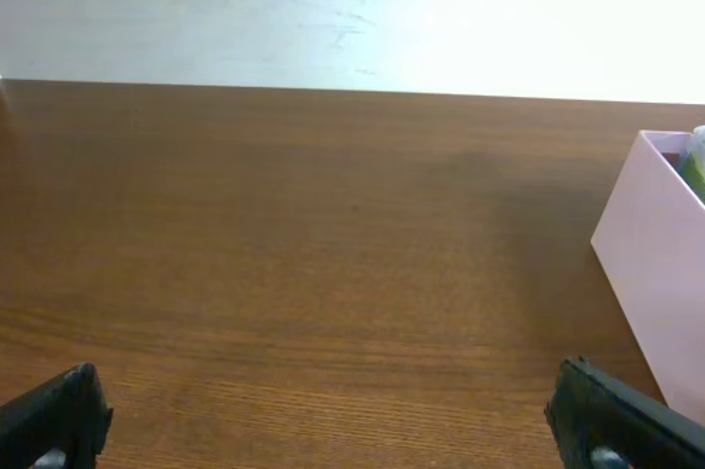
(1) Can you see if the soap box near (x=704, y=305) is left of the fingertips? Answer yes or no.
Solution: no
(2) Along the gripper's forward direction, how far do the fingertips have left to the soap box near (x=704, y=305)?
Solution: 10.8 cm
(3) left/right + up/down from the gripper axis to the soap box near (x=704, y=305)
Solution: right: 17.8 cm, down: 5.9 cm
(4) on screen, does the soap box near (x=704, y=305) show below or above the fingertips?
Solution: above
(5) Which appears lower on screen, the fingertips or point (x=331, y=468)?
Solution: point (x=331, y=468)
